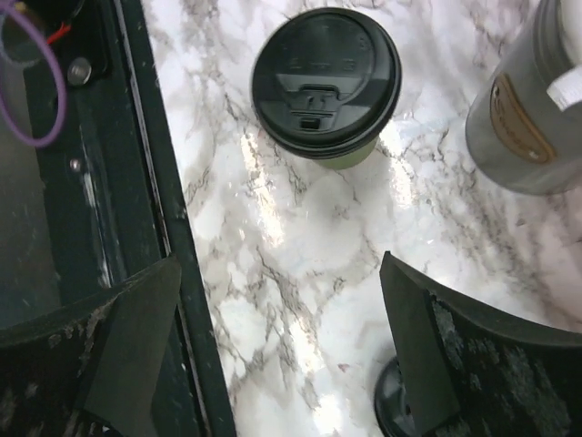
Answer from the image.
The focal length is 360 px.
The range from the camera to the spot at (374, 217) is 30.4 centimetres.
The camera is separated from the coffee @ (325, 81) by 20.0 centimetres.
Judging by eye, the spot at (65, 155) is 38.1 centimetres from the camera.
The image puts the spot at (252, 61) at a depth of 34.3 centimetres.
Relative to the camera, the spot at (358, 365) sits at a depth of 29.7 centimetres.
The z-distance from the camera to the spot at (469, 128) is 27.9 centimetres.
